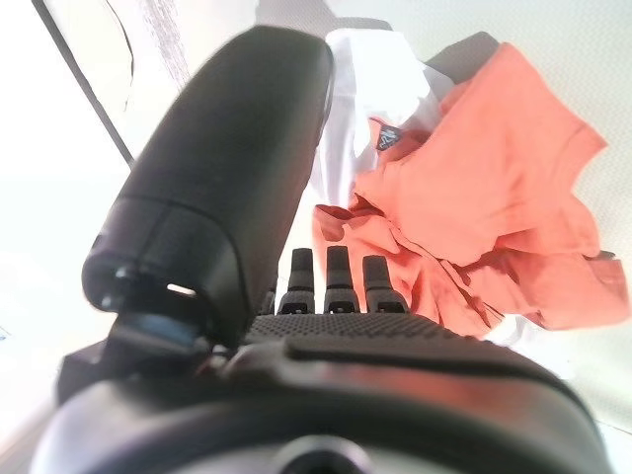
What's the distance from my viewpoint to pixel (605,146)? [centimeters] The camera is 23.1 cm from pixel (605,146).
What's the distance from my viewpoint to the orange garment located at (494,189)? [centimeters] The camera is 23.3 cm from the orange garment located at (494,189).
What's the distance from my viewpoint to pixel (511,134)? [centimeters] The camera is 21.5 cm from pixel (511,134).
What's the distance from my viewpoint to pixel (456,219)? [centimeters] The camera is 25.6 cm from pixel (456,219).
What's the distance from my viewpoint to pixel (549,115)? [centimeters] The camera is 21.2 cm from pixel (549,115).
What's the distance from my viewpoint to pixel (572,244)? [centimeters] The camera is 24.0 cm from pixel (572,244).
